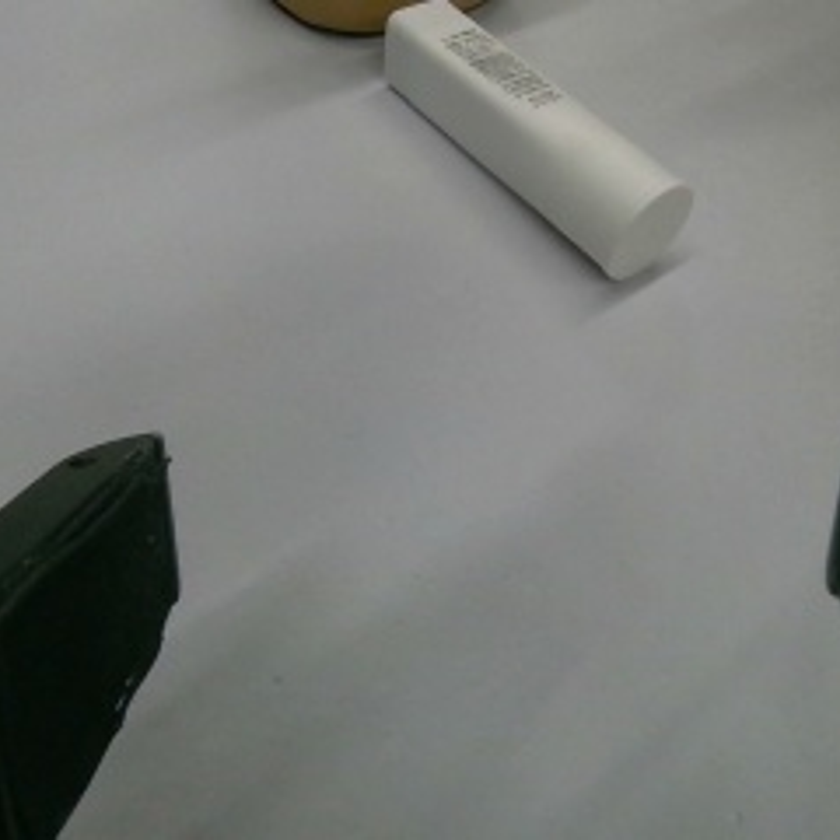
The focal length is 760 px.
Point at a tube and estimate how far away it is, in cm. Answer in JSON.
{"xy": [540, 131], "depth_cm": 16.7}
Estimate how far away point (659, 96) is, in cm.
21.6
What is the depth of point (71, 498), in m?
0.072
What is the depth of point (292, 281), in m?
0.161
